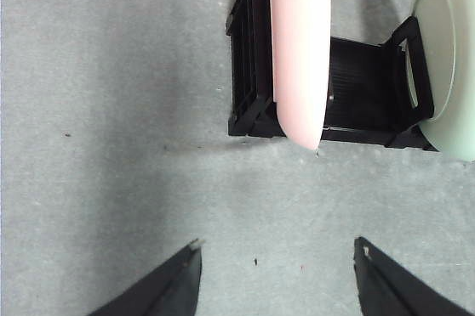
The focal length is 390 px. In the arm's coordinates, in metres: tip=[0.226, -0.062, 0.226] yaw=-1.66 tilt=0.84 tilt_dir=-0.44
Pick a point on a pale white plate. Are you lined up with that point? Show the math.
Pale white plate: at (468, 7)
Spot straight below the gripper: (185, 297)
Offset right in the image ≈ 0.151 m
Offset up in the image ≈ 0.181 m
Image right, in the arm's axes = (cos(yaw), sin(yaw)) = (cos(-1.66), sin(-1.66)) = (-0.089, -0.996)
Image up, in the arm's axes = (-sin(yaw), cos(yaw)) = (0.996, -0.089)
Move = offset right × image right + offset up × image up = 0.151 × (-0.089, -0.996) + 0.181 × (0.996, -0.089) = (0.167, -0.167) m
New position = tip + move = (0.226, -0.062) + (0.167, -0.167) = (0.393, -0.229) m
Distance to move = √(0.167² + (-0.167)²) = 0.236 m
Lined up (within 0.02 m)? 0.236 ≥ 0.02, so no
